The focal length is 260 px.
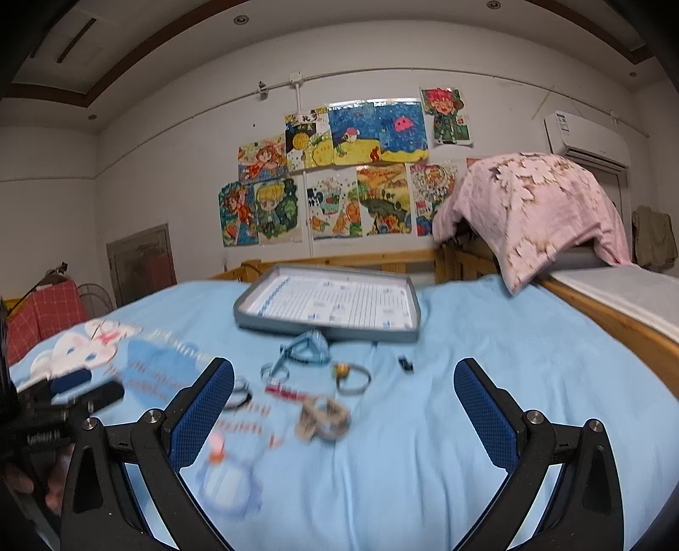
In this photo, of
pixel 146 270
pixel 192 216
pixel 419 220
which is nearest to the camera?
pixel 419 220

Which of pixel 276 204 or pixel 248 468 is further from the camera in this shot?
pixel 276 204

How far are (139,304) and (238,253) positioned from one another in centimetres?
94.3

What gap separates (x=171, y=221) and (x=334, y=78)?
4.521 feet

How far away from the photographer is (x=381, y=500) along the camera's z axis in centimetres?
15.8

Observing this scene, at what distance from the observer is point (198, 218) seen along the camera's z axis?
4.709 ft

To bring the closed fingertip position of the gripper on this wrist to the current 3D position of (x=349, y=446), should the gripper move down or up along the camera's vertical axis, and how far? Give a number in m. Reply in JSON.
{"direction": "down", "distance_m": 0.122}

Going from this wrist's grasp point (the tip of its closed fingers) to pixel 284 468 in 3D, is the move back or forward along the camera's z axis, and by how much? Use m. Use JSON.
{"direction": "forward", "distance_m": 0.062}

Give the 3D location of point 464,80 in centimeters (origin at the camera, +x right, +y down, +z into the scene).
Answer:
(69.8, -117.7, 102.3)

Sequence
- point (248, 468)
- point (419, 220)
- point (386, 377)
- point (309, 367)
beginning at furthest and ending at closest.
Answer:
point (419, 220) → point (309, 367) → point (386, 377) → point (248, 468)

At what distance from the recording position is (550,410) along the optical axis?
172mm

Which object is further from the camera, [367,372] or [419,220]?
[419,220]

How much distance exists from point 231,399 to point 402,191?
122.1cm

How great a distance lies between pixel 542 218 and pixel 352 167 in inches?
39.50

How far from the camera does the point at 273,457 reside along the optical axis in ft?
0.673

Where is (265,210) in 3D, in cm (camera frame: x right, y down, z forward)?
(-42.6, -41.7, 136.7)

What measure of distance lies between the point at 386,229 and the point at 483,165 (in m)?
0.695

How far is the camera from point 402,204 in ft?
4.140

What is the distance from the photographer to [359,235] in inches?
52.30

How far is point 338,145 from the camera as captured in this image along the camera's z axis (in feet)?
4.040

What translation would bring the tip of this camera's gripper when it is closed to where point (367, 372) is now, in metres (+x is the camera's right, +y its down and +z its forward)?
(0.036, 0.090, 0.240)

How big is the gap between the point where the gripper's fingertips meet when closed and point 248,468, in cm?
16.6

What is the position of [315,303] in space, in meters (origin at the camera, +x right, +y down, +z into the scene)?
(-0.057, 0.037, 0.562)

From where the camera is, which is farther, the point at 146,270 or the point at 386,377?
the point at 146,270

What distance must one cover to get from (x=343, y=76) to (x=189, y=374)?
1.553 meters

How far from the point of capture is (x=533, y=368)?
0.240 metres

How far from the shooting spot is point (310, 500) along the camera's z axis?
6.17 inches
